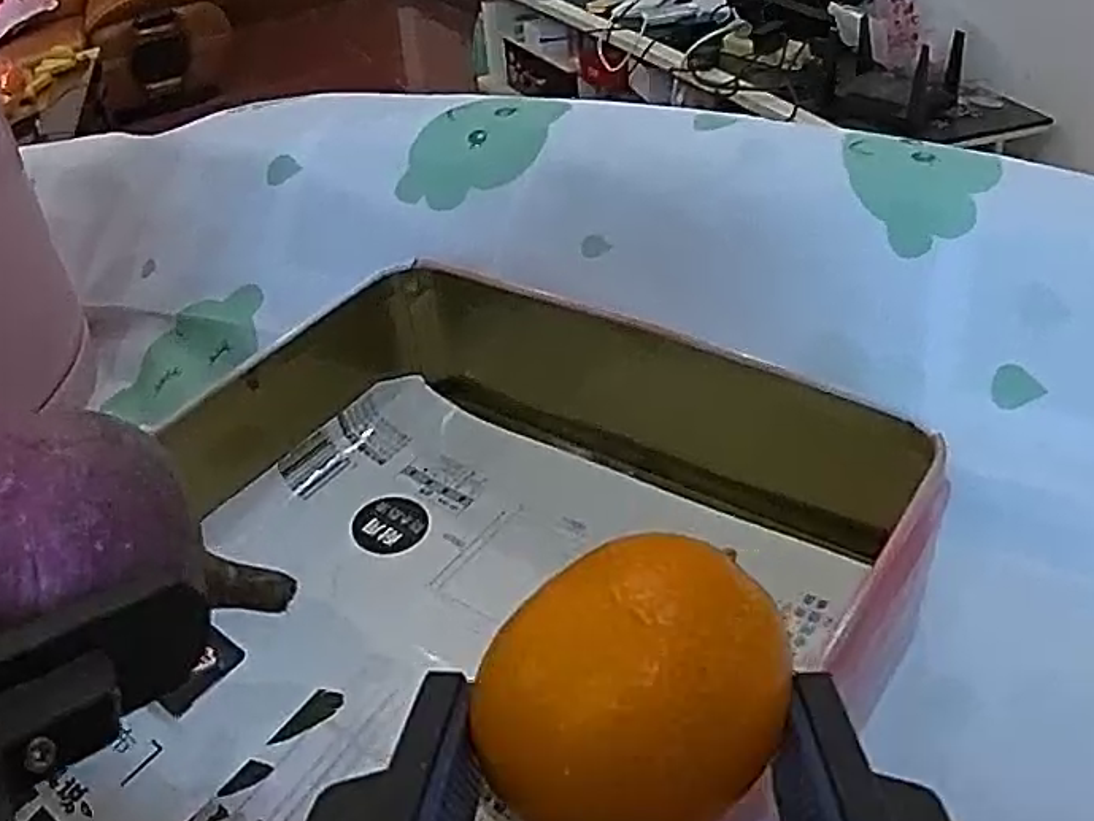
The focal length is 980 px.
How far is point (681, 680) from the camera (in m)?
0.102
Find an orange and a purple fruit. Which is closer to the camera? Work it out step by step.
Orange: pixel (629, 699), depth ≈ 10.1 cm
Purple fruit: pixel (65, 505), depth ≈ 12.4 cm
Comparison: 10.1 < 12.4
Closer: orange
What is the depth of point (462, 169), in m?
0.290
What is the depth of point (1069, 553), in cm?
21.8
